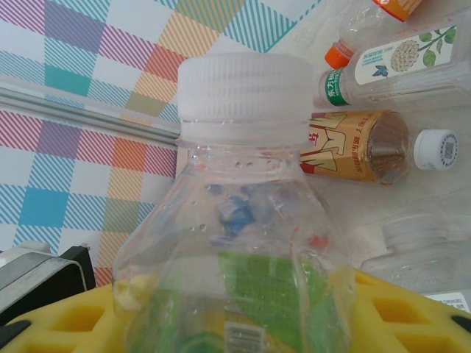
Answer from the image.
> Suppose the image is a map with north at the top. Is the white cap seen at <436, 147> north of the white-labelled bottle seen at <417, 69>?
No.
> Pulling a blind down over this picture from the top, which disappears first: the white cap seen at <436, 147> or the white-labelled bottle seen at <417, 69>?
The white-labelled bottle.
